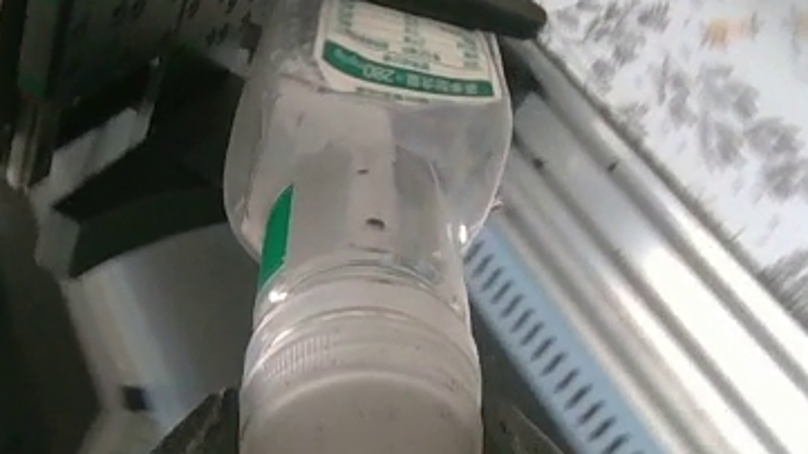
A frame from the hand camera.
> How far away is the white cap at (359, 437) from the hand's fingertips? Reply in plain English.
The gap between the jaw tips and the white cap at (359, 437) is about 0.6 inches.
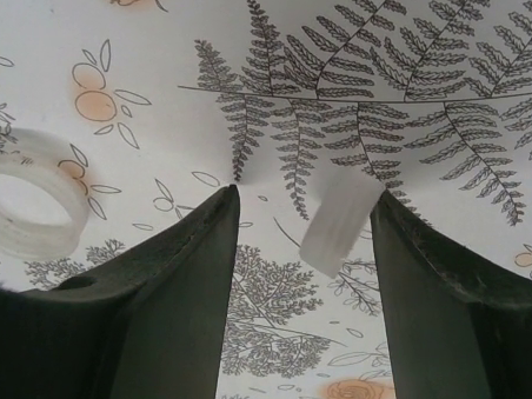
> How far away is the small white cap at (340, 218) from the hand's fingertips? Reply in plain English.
The gap between the jaw tips and the small white cap at (340, 218) is about 0.5 inches.
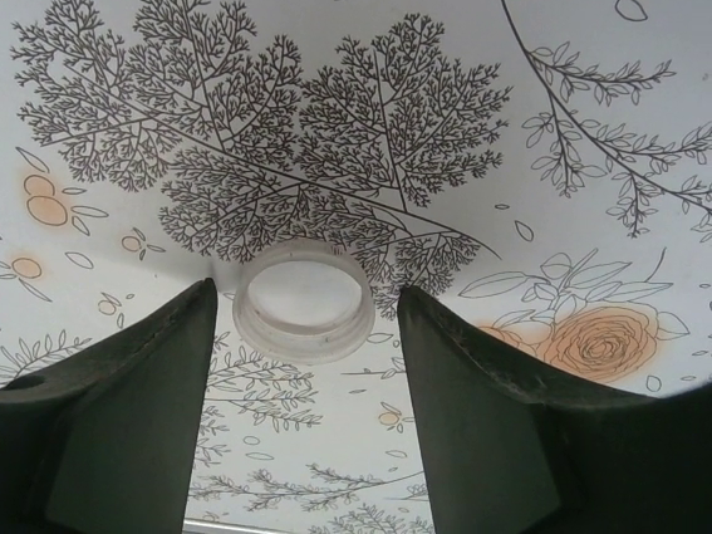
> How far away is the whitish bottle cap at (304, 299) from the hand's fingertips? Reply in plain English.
The gap between the jaw tips and the whitish bottle cap at (304, 299) is about 0.3 inches.
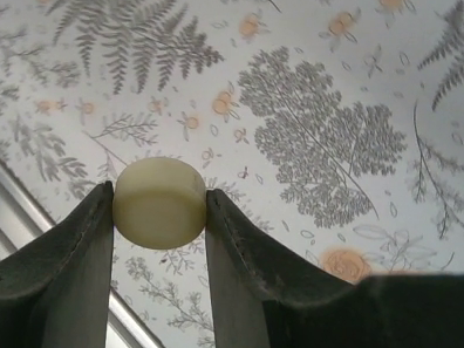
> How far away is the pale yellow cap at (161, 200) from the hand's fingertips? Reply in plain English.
The gap between the jaw tips and the pale yellow cap at (161, 200) is about 0.6 inches.
